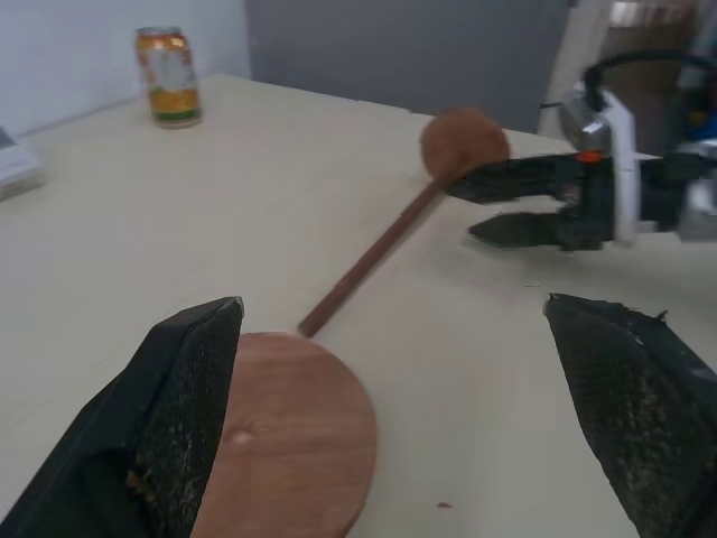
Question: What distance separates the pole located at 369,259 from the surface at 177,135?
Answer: 14.0 inches

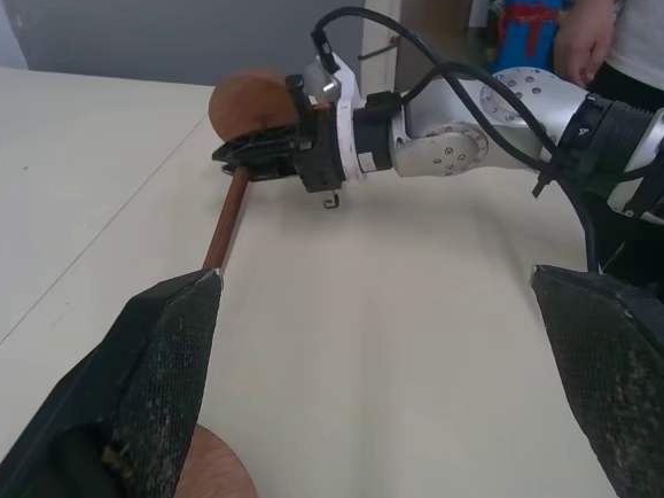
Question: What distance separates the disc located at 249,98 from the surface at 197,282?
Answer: 11.3 inches

